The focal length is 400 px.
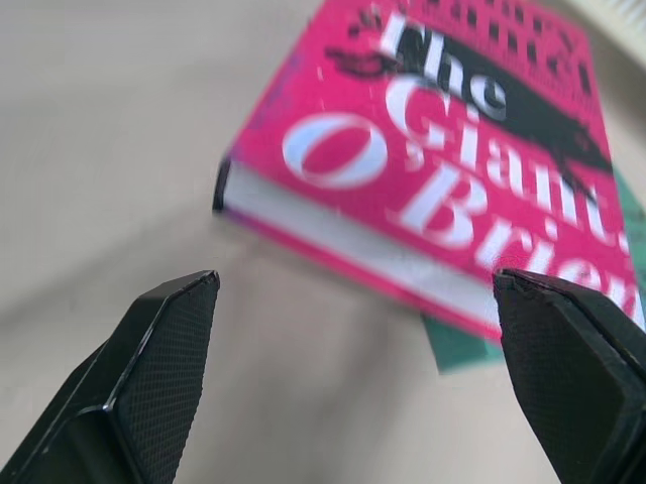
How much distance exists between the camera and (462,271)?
13.2cm

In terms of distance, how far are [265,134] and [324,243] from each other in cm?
4.2

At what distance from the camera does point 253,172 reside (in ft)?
0.401

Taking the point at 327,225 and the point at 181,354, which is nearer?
the point at 181,354

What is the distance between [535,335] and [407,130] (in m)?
0.094

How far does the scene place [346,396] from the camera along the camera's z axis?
0.483 ft

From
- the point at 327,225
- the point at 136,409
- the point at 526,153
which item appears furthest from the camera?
the point at 526,153

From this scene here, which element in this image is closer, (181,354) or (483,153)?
(181,354)

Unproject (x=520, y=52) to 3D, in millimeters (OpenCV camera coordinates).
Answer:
(110, -102, 214)

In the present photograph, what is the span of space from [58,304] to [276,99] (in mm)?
100

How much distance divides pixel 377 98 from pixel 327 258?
6.5 cm

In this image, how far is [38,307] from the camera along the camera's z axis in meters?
0.128

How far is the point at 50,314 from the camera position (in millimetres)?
128

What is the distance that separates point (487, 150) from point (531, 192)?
0.024 m

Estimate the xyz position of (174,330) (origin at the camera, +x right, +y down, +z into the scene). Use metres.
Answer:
(-0.027, 0.016, 0.074)

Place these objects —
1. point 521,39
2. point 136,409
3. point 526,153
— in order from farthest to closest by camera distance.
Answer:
point 521,39 → point 526,153 → point 136,409

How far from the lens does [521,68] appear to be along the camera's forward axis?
8.08 inches

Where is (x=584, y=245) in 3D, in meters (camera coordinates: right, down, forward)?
(0.105, 0.002, 0.155)

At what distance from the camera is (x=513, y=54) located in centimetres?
21.0

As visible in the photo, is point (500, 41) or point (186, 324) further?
point (500, 41)

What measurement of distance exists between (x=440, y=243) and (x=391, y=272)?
0.022 metres

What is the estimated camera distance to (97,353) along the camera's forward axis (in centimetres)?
6.4

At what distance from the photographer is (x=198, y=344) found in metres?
0.088
